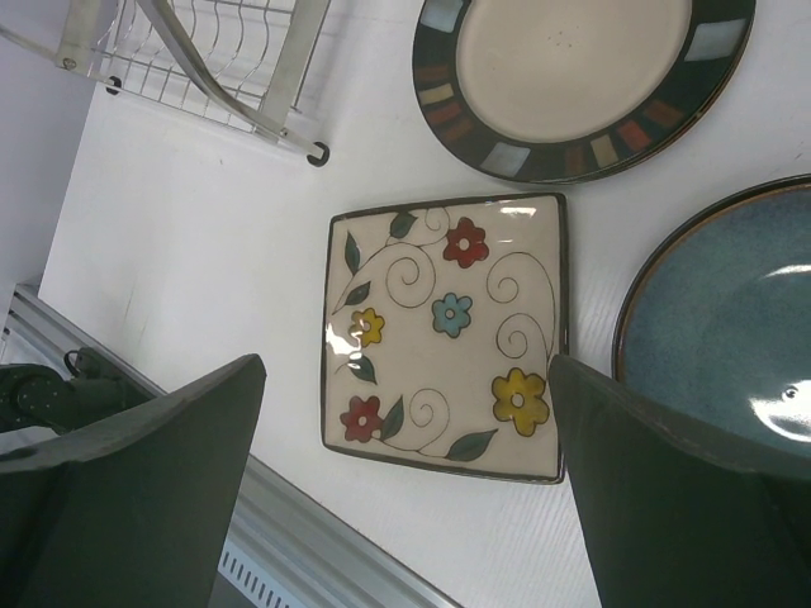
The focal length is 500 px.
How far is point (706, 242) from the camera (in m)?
0.302
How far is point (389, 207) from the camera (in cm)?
42.5
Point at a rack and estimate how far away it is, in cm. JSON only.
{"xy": [226, 62], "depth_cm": 55.6}
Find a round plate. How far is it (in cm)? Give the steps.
Location: (559, 91)
Opposite edges: (416, 91), (720, 91)
Apparent size = 720 - 416 = 304 px
Real size ~ 20.4 cm
Depth = focal length * real size / apparent size = 500 * 20.4 / 304 = 33.6 cm
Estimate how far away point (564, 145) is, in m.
0.338
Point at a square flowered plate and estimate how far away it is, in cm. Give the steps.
Location: (446, 300)
Opposite edges: (440, 470), (449, 201)
Apparent size = sqrt((449 - 440)**2 + (470 - 201)**2) = 269 px
Real size ~ 21.5 cm
Depth = focal length * real size / apparent size = 500 * 21.5 / 269 = 40.0 cm
